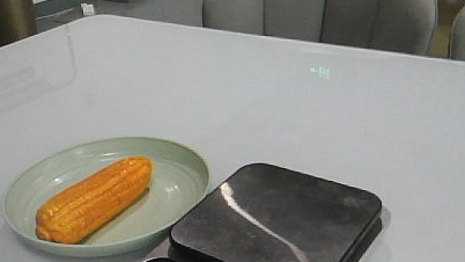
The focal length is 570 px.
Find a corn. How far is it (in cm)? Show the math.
Pixel: (94, 199)
Edges: (82, 180), (109, 221)
Size in pixels = sqrt((109 - 82)**2 + (221 - 180)**2) = 49 px
Real size ~ 4.4 cm
Depth = focal length * real size / size in pixels = 570 * 4.4 / 49 = 51.2 cm
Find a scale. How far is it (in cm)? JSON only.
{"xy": [279, 220], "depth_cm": 45.9}
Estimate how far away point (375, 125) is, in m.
0.678
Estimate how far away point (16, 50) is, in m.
1.036
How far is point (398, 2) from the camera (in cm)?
107.3
